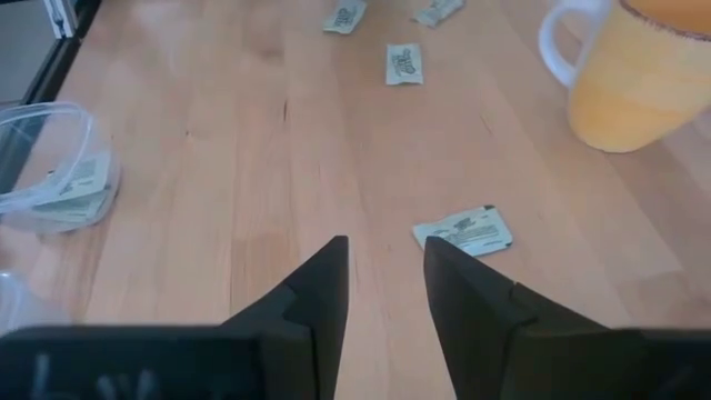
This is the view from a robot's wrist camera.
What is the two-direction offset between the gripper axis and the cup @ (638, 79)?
It's 6.2in right and 1.9in up.
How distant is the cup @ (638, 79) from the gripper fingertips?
That's about 8.3in.
